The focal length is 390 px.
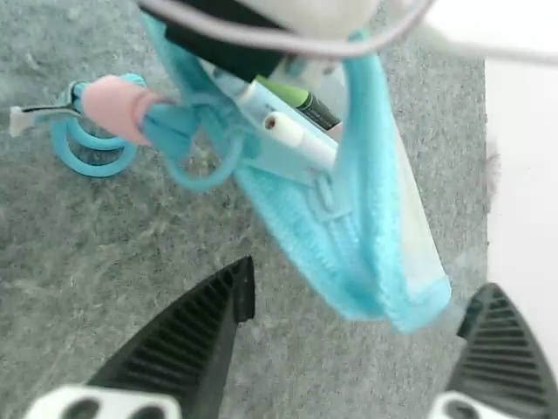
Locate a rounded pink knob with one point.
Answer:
[114,100]

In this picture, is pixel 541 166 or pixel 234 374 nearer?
pixel 234 374

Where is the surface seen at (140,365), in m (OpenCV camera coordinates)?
(-0.029, 0.034, 0.085)

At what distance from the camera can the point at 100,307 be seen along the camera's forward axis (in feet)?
0.681

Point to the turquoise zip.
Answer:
[318, 198]

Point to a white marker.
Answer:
(292,136)

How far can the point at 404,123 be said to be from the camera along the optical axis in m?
0.336

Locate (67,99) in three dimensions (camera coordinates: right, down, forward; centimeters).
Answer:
(-10.2, -5.2, 19.5)

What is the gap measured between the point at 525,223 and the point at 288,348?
248 millimetres

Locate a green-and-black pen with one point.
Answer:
[306, 99]

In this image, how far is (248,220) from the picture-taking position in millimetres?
263

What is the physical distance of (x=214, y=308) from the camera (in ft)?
0.352

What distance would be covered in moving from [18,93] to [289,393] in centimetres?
24.8

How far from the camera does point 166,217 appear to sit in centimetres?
22.9

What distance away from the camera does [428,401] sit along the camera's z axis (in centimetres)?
38.3

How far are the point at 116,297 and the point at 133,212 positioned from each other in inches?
1.81

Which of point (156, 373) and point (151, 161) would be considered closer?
point (156, 373)

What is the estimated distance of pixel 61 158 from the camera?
0.195 meters

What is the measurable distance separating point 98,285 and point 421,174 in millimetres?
272

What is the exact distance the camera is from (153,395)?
7.7cm

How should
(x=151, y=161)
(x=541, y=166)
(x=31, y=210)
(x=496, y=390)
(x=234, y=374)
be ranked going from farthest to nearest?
(x=541, y=166), (x=234, y=374), (x=151, y=161), (x=31, y=210), (x=496, y=390)
